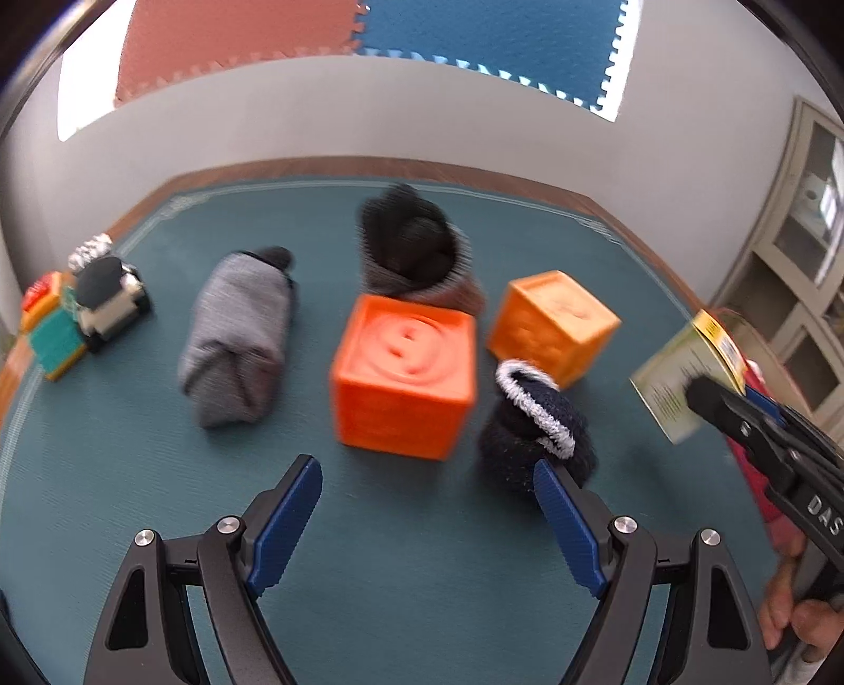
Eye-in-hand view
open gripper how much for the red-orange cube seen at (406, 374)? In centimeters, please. Around 5.6 cm across.
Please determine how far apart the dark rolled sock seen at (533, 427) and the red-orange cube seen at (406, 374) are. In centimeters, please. The distance is about 5.2 cm.
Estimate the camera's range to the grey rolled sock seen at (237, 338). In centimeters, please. Estimated at 12.8 cm.
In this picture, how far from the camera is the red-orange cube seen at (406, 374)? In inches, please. 4.9 in.
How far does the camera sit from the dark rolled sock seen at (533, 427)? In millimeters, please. The camera is 114 mm from the dark rolled sock seen at (533, 427).
